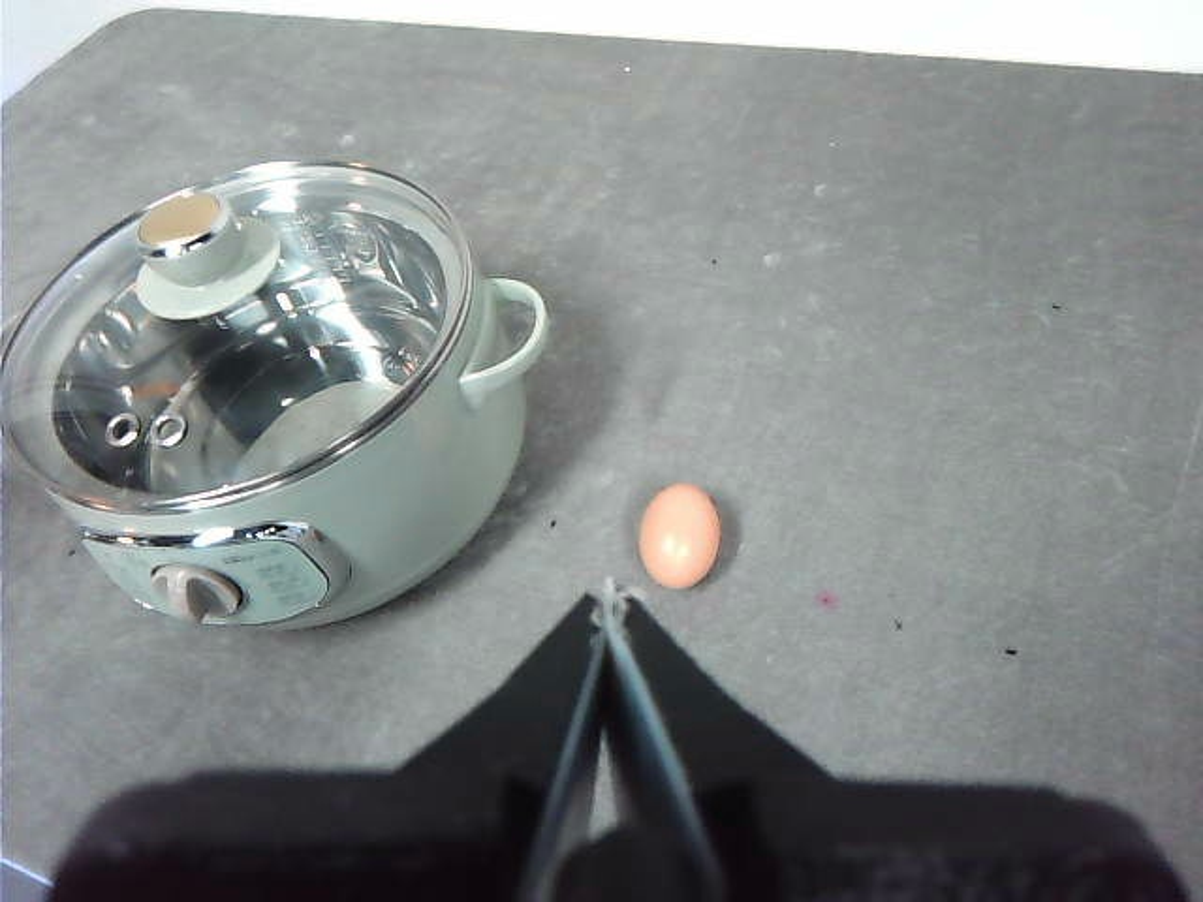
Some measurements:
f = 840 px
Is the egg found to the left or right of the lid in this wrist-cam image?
right
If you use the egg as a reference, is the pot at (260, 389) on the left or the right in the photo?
left
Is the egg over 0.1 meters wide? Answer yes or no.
no
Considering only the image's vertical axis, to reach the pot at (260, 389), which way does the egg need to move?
up
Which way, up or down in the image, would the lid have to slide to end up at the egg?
down
